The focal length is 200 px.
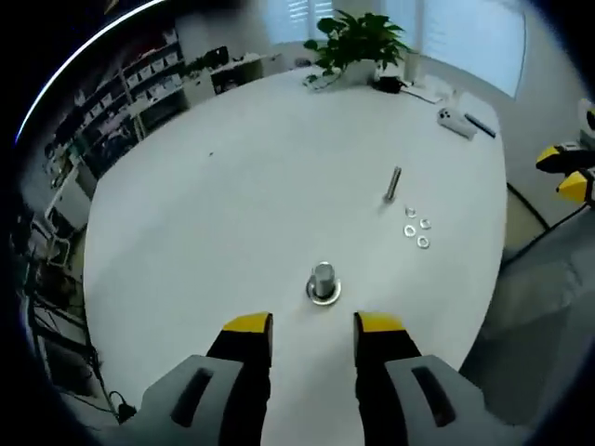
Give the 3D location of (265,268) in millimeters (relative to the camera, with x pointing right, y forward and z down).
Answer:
(-56, 233, 50)

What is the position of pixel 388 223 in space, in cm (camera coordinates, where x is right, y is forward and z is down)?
(10.6, 25.9, -0.5)

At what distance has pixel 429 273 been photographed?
0.697 feet

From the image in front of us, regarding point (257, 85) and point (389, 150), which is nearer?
point (389, 150)

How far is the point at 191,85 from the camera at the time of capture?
176.9 centimetres

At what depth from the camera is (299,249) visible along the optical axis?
245mm

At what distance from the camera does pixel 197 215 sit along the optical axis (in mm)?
291

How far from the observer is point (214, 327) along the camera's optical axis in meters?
0.190

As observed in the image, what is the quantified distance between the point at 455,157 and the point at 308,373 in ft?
1.650

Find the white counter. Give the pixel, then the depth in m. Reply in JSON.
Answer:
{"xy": [233, 186], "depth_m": 0.322}

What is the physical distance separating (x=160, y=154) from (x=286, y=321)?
613 millimetres

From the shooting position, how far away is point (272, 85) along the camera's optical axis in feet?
2.383

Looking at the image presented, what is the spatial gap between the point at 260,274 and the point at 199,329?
10.9cm

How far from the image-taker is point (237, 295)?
0.213 metres

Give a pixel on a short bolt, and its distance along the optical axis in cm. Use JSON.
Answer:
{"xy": [322, 281], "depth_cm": 16.1}

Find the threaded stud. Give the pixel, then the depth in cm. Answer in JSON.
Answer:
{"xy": [393, 183], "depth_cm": 25.1}

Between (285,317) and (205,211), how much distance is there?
215 mm

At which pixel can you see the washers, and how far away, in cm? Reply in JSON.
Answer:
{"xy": [410, 230], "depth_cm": 25.0}

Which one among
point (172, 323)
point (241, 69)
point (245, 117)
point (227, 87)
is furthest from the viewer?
point (227, 87)

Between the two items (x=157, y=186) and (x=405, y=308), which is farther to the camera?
(x=157, y=186)

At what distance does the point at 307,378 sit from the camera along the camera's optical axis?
158 mm
